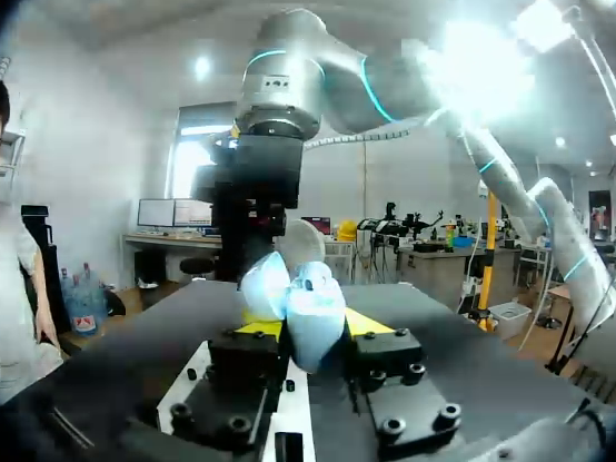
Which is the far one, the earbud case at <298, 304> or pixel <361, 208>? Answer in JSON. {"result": "pixel <361, 208>"}
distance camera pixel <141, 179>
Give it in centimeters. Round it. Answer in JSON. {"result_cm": 240}
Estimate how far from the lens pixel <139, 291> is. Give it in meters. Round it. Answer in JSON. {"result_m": 1.72}
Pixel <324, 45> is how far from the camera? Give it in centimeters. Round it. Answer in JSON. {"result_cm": 22}
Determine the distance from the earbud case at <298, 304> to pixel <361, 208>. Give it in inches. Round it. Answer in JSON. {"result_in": 109}
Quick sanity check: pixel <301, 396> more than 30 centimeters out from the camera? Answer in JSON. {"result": false}
